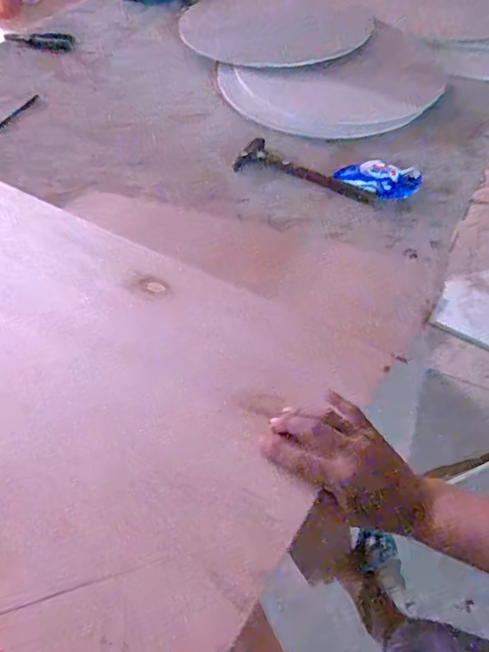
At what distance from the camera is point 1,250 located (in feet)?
2.226

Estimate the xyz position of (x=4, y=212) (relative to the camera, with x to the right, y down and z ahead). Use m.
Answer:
(-0.376, -0.178, 0.762)

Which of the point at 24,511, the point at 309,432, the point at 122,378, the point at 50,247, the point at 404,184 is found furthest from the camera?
the point at 404,184

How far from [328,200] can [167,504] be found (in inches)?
22.68

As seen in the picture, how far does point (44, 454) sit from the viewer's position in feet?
1.521

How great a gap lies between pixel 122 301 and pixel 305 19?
717mm

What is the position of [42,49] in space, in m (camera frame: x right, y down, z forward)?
(-0.434, -0.594, 1.044)

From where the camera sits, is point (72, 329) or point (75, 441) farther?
point (72, 329)

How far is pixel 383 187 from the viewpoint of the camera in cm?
82.3

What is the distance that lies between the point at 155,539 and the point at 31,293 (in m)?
0.359

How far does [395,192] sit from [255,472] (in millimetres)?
560

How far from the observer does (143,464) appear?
48.2 centimetres

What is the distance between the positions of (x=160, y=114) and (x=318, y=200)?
0.375 meters

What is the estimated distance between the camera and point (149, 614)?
382 mm

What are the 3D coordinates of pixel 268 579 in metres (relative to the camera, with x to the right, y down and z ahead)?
(0.020, 0.208, 0.400)

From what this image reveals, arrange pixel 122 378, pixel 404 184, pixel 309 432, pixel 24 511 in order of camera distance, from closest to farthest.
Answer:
1. pixel 24 511
2. pixel 309 432
3. pixel 122 378
4. pixel 404 184

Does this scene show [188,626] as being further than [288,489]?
No

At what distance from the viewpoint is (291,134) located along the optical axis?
0.908 m

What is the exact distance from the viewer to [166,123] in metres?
0.949

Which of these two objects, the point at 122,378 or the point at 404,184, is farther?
the point at 404,184

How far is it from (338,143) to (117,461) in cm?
69.4

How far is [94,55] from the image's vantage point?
1.031 m

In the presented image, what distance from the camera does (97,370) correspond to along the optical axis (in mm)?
568
